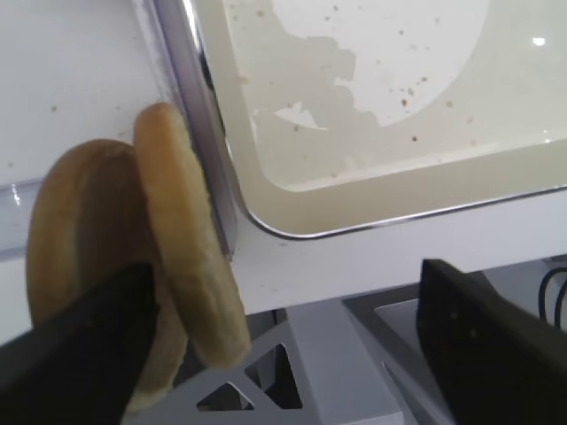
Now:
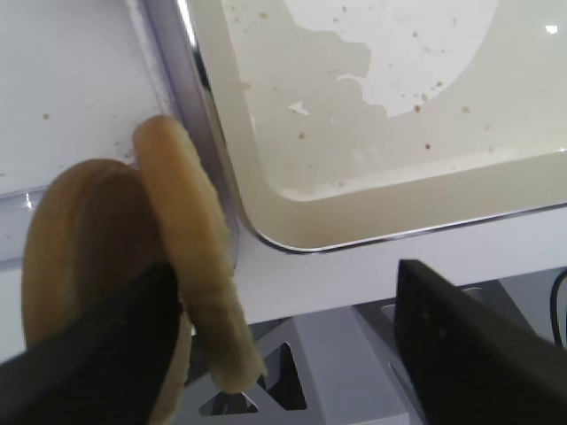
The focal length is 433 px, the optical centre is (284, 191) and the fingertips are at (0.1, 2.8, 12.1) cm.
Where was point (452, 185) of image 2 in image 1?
[437, 176]
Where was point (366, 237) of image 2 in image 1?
[357, 224]
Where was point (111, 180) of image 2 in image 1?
[119, 159]
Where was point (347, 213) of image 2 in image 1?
[339, 202]
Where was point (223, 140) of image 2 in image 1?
[222, 129]
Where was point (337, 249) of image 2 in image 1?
[331, 234]
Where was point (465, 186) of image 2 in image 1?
[449, 177]
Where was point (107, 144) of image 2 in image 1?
[112, 134]
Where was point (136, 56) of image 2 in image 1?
[141, 51]
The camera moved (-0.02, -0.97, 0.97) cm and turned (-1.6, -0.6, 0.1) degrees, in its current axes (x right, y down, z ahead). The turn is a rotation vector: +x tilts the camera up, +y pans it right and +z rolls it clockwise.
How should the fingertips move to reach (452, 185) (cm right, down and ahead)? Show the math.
Same point in image 1: (437, 176)
Lens distortion: small
With the camera's turn undone = (437, 176) rotated by (1.6, 0.6, -0.1) degrees = (442, 164)
Shift in y = 164 - 185 = -21 px
Pixels from centre = 164 - 191 = -27 px
Depth = (focal length × move down - pixels from centre × move ahead) / shift = (433 × (-0.97) - (-27) × 0.97) / (-21) = (-420.01 - (-26.19)) / (-21) = -393.82 / (-21) = 18.8 cm
Right of the camera = (x - centre x) × depth / focal length = (452 - 284) × 18.8 / 433 = 7.3 cm
Down from the camera = (y - centre y) × depth / focal length = (185 - 191) × 18.8 / 433 = -0.3 cm
Offset = (right, down, depth) - fingertips = (7.3, -0.3, 18.8) - (0.1, 2.8, 12.1) = (7.2, -3.1, 6.7) cm
Between the fingers? no
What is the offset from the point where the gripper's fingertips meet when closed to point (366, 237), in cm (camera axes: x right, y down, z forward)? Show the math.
Same point in image 1: (357, 224)
Lens distortion: small
With the camera's turn undone = (357, 224) rotated by (1.6, 0.6, -0.1) degrees = (362, 212)
Shift in y = 212 - 237 = -25 px
Pixels from centre = 212 - 191 = 21 px
Depth = (focal length × move down - pixels from centre × move ahead) / shift = (433 × (-0.97) - 21 × 0.97) / (-25) = (-420.01 - 20.37) / (-25) = -440.38 / (-25) = 17.6 cm
Right of the camera = (x - centre x) × depth / focal length = (366 - 284) × 17.6 / 433 = 3.3 cm
Down from the camera = (y - centre y) × depth / focal length = (237 - 191) × 17.6 / 433 = 1.9 cm
Offset = (right, down, depth) - fingertips = (3.3, 1.9, 17.6) - (0.1, 2.8, 12.1) = (3.2, -0.9, 5.5) cm
Between the fingers? no
